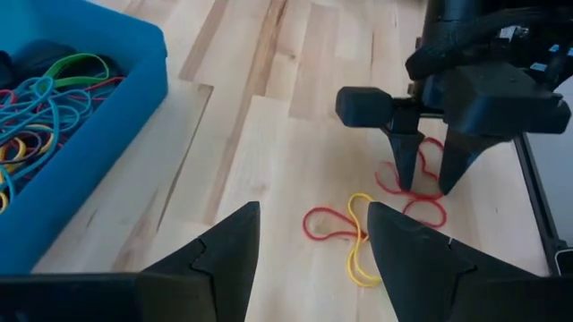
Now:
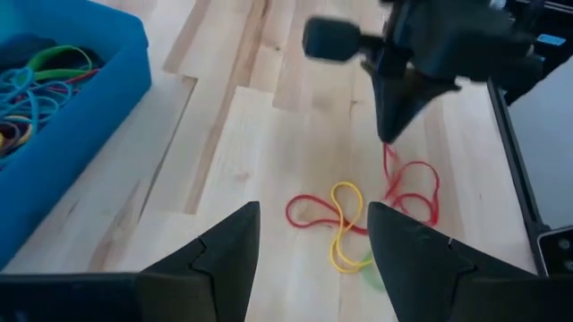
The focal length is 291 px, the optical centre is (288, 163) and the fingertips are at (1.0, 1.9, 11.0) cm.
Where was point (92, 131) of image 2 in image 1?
[112, 141]
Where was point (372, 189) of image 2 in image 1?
[388, 200]
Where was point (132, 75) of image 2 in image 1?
[150, 85]
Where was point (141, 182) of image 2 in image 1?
[159, 191]
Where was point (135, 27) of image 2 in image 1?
[156, 37]
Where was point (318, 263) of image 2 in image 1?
[335, 276]
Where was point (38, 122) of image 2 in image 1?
[60, 131]
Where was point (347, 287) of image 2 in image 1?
[365, 301]
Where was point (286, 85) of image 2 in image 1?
[301, 93]
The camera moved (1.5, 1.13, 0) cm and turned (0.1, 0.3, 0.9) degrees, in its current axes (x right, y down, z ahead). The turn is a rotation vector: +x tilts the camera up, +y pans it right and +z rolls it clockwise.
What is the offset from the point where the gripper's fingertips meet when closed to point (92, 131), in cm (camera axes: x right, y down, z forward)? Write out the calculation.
Same point in image 1: (112, 141)
Lens distortion: small
Corrected for the turn = (112, 141) rotated by (-0.1, -0.3, -0.9) degrees = (110, 144)
Shift in x = 110 - 92 = 18 px
Pixels from centre = 110 - 288 = -178 px
Depth = (focal length * move right - pixels from centre * move ahead) / shift = (291 * 1.5 - (-178) * 0) / 18 = (436.5 - 0) / 18 = 436.5 / 18 = 24.2 cm
Right of the camera ≈ -16.5 cm
Down from the camera ≈ -2.7 cm
Offset = (right, down, depth) - fingertips = (-16.5, -2.7, 24.2) - (1.0, 1.9, 11.0) = (-17.5, -4.6, 13.2) cm
Between the fingers? no
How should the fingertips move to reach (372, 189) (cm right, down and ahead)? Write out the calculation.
Same point in image 1: (388, 200)
Lens distortion: small
Corrected for the turn = (388, 200) rotated by (-0.1, -0.3, -0.9) degrees = (387, 199)
Shift in x = 387 - 372 = 15 px
Pixels from centre = 387 - 288 = 99 px
Depth = (focal length * move right - pixels from centre * move ahead) / shift = (291 * 1.5 - 99 * 0) / 15 = (436.5 - 0) / 15 = 436.5 / 15 = 29.1 cm
Right of the camera = (x - centre x) * depth / focal length = (372 - 288) * 29.1 / 291 = 8.4 cm
Down from the camera = (y - centre y) * depth / focal length = (189 - 163) * 29.1 / 291 = 2.6 cm
Offset = (right, down, depth) - fingertips = (8.4, 2.6, 29.1) - (1.0, 1.9, 11.0) = (7.4, 0.7, 18.1) cm
Between the fingers? no
